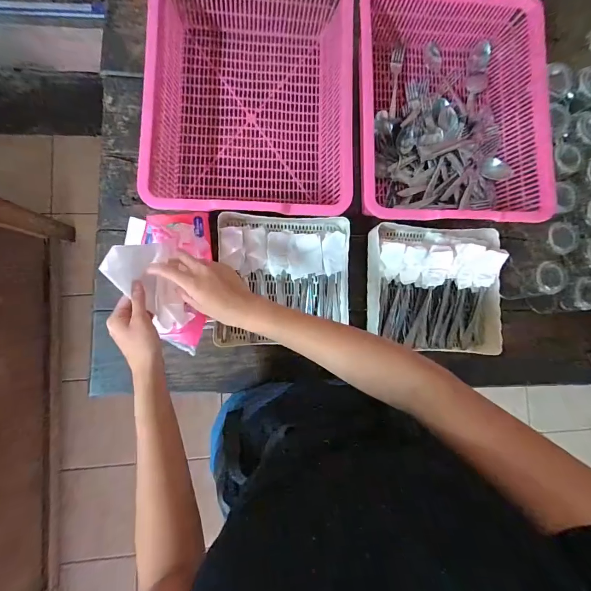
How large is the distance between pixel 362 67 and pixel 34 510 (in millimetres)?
1376

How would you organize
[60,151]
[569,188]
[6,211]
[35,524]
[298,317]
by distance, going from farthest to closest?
1. [60,151]
2. [35,524]
3. [6,211]
4. [569,188]
5. [298,317]

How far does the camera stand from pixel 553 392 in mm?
1393

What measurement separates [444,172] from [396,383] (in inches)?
16.71

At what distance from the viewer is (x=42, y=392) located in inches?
39.91

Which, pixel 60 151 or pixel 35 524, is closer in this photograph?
pixel 35 524

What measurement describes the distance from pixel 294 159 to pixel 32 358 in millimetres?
957

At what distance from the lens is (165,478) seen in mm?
376

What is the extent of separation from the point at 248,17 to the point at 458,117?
39.7 centimetres

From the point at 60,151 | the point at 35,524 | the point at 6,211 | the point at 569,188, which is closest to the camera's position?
the point at 569,188

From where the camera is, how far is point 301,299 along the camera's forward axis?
58.5cm

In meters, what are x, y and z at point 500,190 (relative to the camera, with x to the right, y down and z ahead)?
(0.364, -0.190, 0.606)

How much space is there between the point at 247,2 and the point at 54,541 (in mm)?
1527

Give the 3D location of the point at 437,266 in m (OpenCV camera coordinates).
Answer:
(0.230, -0.050, 0.562)

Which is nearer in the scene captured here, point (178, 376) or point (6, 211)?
point (178, 376)

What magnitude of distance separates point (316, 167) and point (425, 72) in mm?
278

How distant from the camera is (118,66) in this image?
554 millimetres

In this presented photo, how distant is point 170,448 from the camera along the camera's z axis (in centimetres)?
39.2

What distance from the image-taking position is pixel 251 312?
1.372 feet

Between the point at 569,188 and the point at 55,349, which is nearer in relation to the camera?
the point at 569,188

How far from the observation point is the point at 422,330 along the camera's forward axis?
0.602 metres

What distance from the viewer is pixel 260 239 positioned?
54.7 centimetres

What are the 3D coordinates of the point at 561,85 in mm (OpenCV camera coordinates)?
(441, -350, 556)
